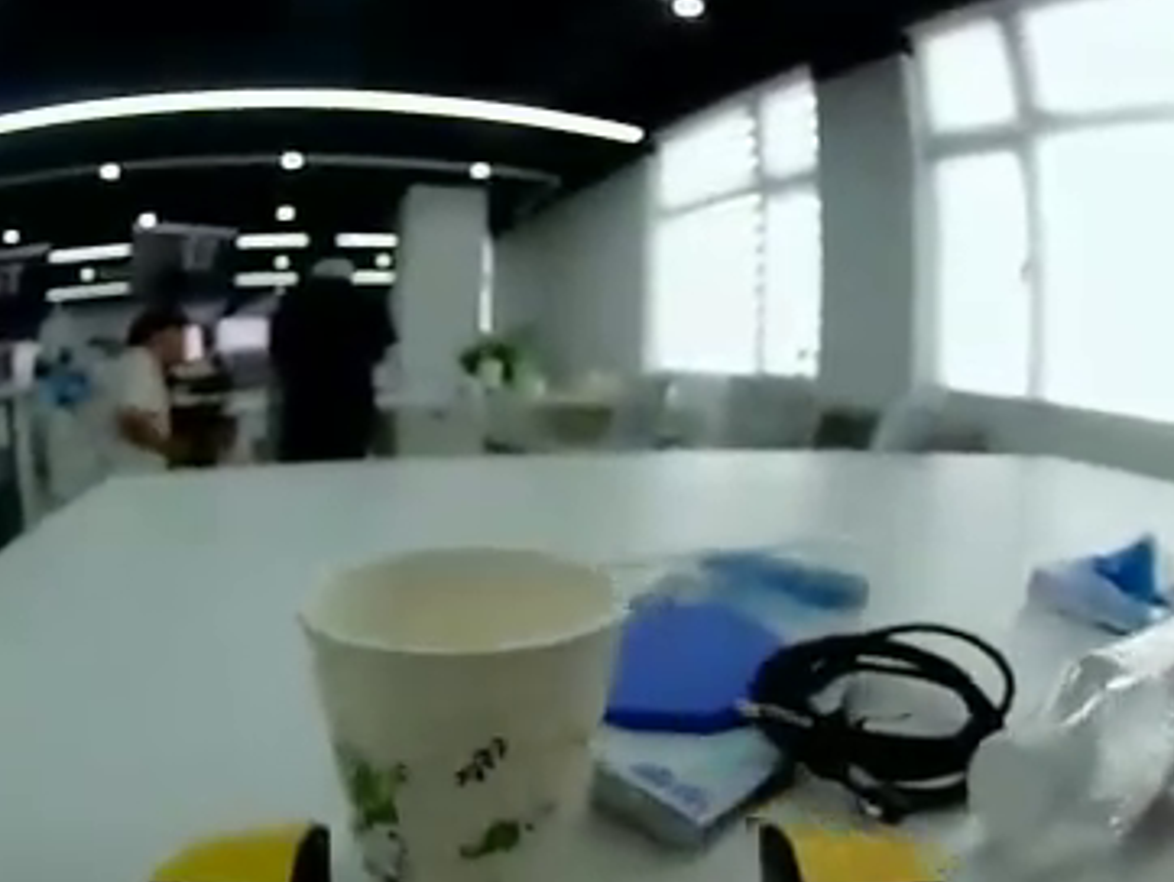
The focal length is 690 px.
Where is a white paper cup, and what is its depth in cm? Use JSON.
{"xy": [465, 656], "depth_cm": 11.5}
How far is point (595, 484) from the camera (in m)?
0.809
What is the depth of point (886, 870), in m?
0.082
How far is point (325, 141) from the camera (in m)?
4.461
